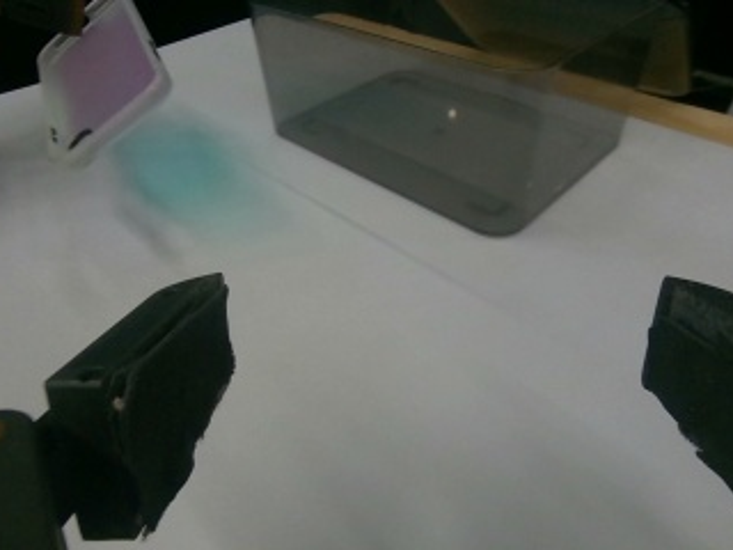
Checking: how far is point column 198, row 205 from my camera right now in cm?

33.2

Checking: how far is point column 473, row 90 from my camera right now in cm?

23.9

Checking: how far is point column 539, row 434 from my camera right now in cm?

19.9

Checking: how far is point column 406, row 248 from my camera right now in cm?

28.7

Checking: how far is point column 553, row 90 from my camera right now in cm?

23.1

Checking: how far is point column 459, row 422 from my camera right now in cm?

20.5

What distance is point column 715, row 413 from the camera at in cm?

7.4

